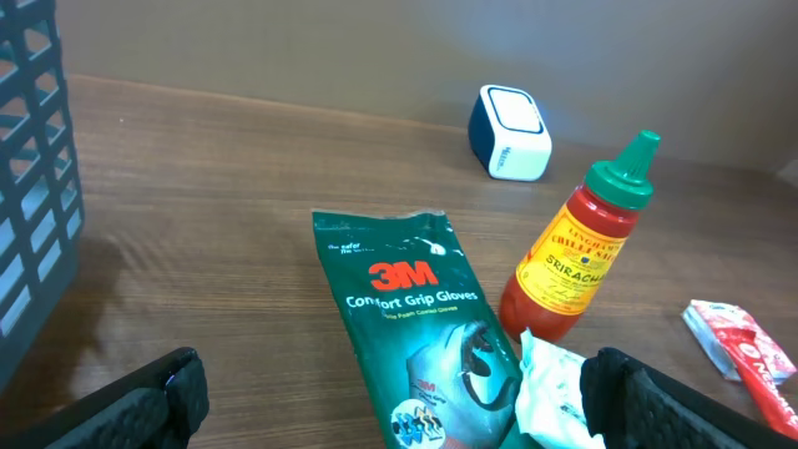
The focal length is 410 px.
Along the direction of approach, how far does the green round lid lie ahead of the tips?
roughly 171 millimeters
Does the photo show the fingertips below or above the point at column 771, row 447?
above
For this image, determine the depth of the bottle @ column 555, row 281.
roughly 295 millimeters
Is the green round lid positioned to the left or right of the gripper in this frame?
right
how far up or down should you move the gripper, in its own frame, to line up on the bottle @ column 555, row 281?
down by 95 millimeters
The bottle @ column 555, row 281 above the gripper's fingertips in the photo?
yes
